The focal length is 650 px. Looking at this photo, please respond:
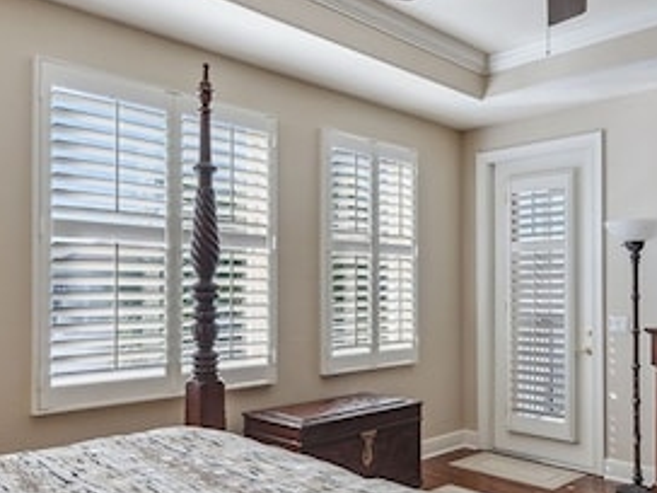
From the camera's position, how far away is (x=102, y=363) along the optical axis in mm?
3126

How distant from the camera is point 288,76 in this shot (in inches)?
159

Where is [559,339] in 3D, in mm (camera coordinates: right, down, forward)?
(1692, 690, 4535)

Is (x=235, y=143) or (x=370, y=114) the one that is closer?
(x=235, y=143)

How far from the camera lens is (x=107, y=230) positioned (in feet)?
10.5

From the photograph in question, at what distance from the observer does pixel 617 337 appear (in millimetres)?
4132

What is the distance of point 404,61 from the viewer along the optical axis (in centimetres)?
386

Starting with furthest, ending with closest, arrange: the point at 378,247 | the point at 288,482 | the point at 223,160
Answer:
1. the point at 378,247
2. the point at 223,160
3. the point at 288,482

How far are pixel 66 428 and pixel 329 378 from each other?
5.42ft

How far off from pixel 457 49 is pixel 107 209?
93.1 inches

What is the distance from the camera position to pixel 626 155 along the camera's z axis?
165 inches

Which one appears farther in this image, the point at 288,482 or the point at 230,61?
the point at 230,61

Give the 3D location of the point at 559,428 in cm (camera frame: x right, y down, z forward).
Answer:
(168, 133, 446)

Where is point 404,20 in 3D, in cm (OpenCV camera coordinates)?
(45, -127, 379)

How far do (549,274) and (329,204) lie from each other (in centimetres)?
174

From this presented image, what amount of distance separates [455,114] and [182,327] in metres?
2.57

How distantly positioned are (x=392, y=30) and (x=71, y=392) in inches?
101

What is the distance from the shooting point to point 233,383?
363 centimetres

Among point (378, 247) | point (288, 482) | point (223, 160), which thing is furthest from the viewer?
point (378, 247)

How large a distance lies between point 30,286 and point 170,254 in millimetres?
683

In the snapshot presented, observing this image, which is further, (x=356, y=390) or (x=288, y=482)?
(x=356, y=390)

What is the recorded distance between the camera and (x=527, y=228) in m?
4.79

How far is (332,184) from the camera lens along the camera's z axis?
13.9 feet
